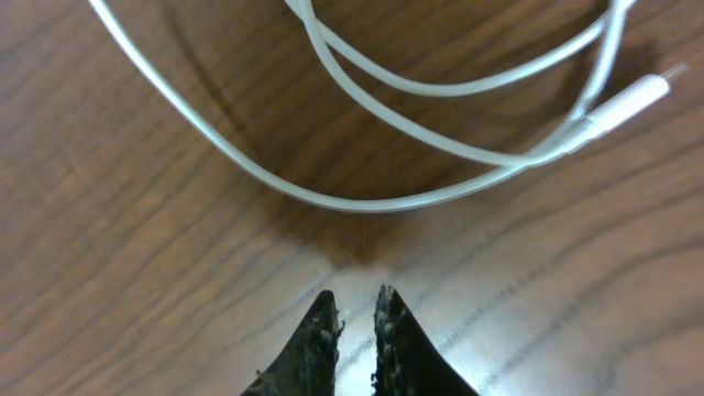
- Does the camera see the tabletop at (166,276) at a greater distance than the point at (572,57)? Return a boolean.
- true
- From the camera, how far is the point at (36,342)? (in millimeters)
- Roughly 132 mm from the viewpoint.
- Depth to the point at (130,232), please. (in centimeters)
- The camera is 11.9 cm from the point at (130,232).
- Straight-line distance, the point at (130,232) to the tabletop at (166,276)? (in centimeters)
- I get 1.9 cm.
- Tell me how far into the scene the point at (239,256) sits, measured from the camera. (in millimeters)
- It's 116 mm away.
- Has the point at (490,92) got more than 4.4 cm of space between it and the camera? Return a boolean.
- true
